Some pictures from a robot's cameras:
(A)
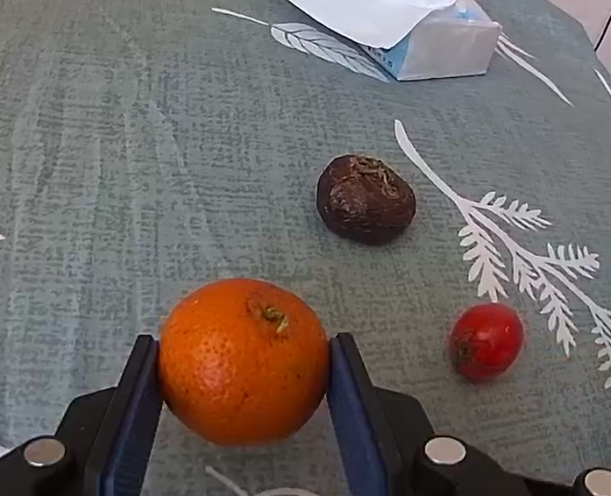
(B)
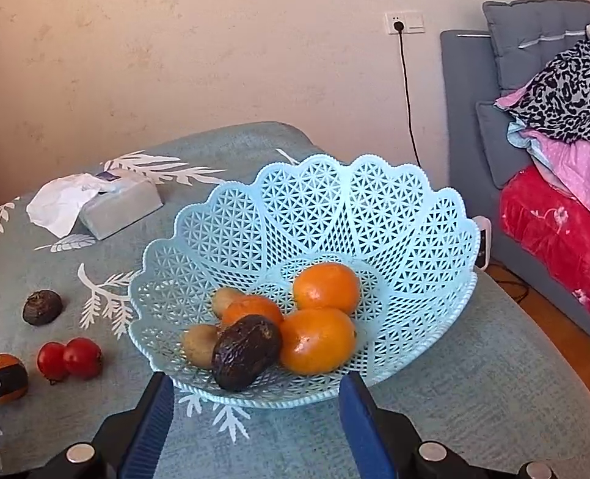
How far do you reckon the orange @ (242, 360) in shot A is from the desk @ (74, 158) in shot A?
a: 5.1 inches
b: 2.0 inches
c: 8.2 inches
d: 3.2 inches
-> a
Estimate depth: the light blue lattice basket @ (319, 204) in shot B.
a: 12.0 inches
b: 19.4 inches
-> a
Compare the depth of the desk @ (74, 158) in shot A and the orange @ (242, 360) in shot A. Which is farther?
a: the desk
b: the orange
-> a
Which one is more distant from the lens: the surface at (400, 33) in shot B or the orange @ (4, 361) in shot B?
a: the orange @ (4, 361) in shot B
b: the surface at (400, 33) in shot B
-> b
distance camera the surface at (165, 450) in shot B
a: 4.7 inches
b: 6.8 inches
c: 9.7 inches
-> b
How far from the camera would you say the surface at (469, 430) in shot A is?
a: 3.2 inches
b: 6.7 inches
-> b
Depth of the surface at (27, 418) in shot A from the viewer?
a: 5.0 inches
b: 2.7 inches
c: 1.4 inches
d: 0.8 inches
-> a
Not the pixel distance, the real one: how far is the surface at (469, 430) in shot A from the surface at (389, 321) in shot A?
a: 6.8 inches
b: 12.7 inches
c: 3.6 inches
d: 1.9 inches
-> d
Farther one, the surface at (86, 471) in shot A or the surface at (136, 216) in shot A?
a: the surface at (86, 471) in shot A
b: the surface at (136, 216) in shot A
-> b
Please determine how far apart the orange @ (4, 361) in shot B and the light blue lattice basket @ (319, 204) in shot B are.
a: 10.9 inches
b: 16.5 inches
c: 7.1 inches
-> a
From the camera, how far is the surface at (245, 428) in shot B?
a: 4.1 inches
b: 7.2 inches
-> b
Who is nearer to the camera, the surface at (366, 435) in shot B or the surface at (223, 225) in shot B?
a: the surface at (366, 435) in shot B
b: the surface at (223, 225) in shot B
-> a
